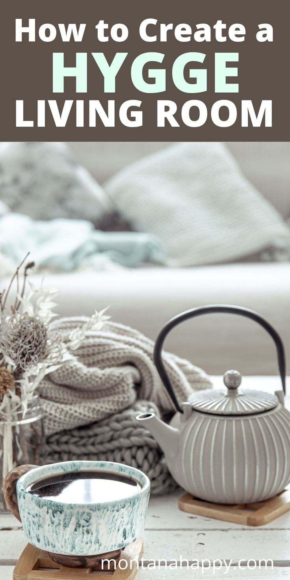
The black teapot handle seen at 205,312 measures 0.129m across.
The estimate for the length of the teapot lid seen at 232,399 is 0.093m.
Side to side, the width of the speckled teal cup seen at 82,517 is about 0.106m.
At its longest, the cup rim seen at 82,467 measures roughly 0.117m.
